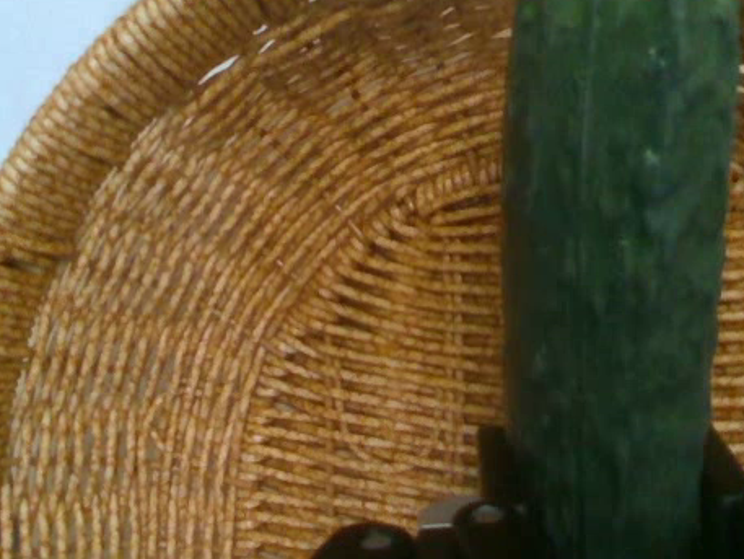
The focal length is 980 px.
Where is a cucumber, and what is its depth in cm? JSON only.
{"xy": [614, 284], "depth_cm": 14.2}
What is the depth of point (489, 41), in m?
0.23
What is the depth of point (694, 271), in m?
0.14
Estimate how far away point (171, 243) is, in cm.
24.2
